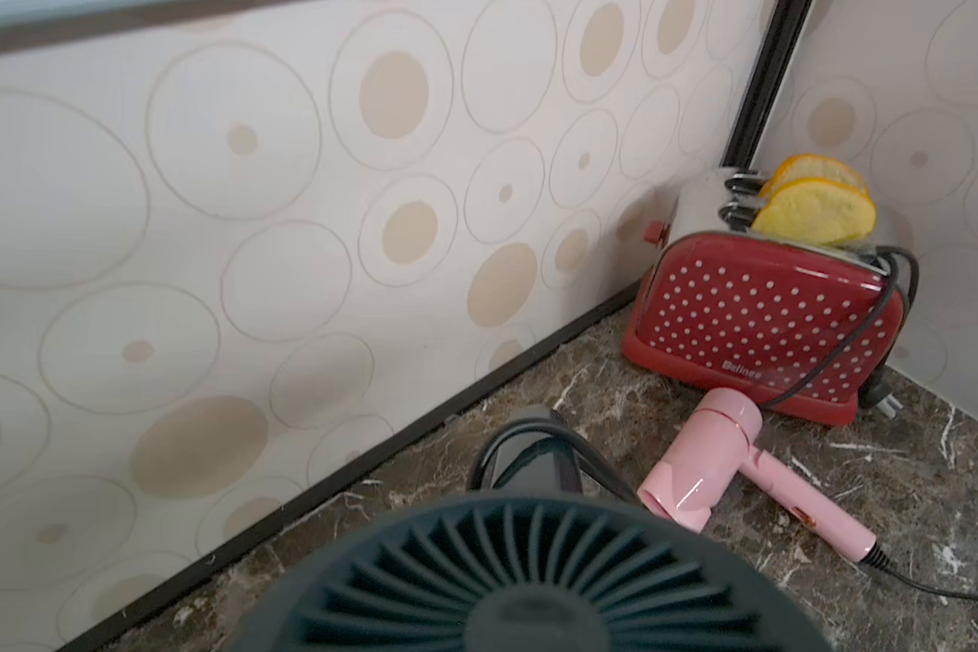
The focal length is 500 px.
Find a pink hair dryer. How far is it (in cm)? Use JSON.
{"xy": [711, 453], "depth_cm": 50.2}
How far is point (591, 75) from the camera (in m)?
0.49
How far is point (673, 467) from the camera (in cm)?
49.6
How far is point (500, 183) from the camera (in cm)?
49.4
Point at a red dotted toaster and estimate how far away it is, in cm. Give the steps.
Position in the image: (761, 316)
Edges: (657, 256), (892, 344)
Span in pixels = √((892 - 657)² + (344 - 256)²) = 251 px
Actual span ≈ 24.9 cm
Distance = focal length × actual span / span in pixels = 500 × 24.9 / 251 = 49.6 cm
